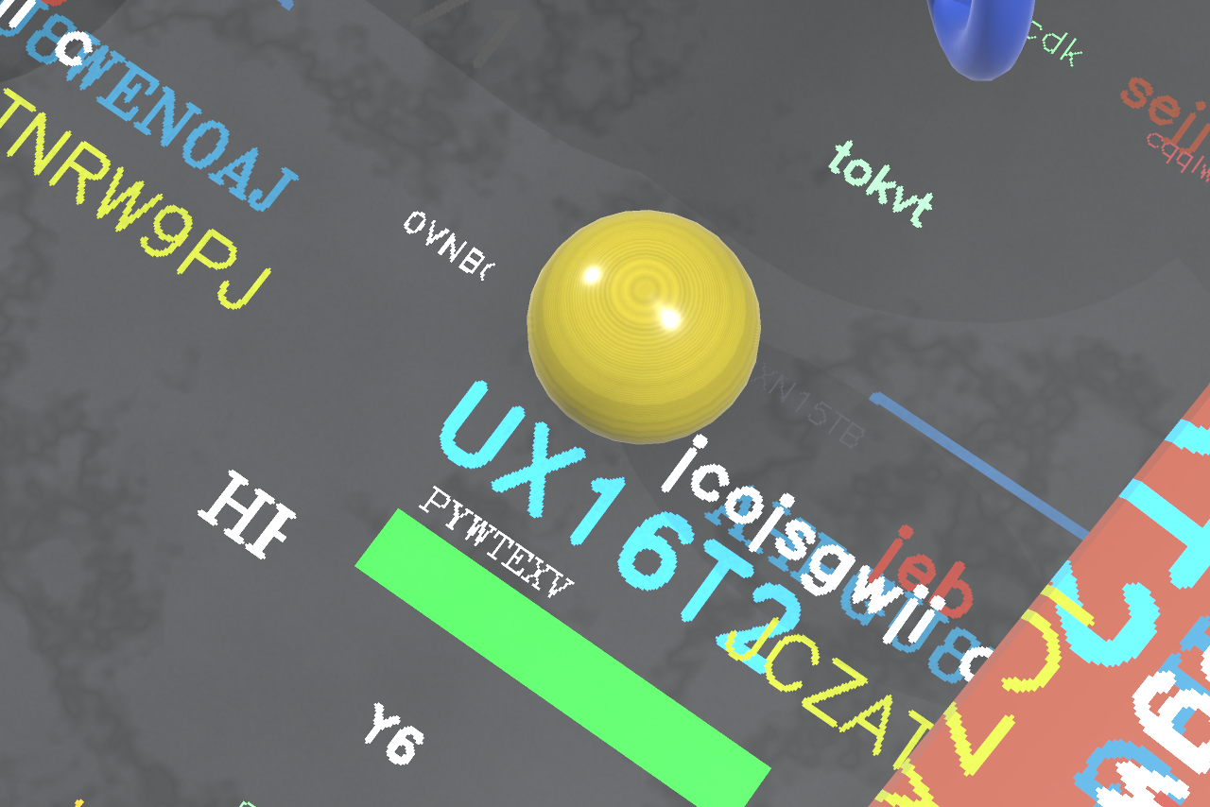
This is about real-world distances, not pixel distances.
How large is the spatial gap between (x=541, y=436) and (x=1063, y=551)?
93 mm

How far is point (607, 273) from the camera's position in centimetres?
56.7

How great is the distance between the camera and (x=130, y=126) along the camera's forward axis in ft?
2.021

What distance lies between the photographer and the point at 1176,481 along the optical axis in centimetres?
30.7

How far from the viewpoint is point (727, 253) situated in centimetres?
57.7

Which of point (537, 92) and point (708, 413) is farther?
point (537, 92)

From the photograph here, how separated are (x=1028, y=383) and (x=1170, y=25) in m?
0.073

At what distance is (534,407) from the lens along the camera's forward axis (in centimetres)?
60.1

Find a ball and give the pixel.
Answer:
[643, 327]

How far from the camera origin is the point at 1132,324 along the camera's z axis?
0.605 m

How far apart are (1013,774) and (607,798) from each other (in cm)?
28.6

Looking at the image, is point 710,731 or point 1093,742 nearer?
point 1093,742

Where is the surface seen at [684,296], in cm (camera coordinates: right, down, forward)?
(1.3, -1.8, 56.6)

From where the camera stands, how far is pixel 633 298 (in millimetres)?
565

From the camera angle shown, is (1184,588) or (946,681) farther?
(946,681)

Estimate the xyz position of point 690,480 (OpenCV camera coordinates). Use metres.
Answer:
(0.015, 0.013, 0.597)

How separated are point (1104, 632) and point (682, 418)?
27.3 cm

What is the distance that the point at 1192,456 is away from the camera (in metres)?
0.307
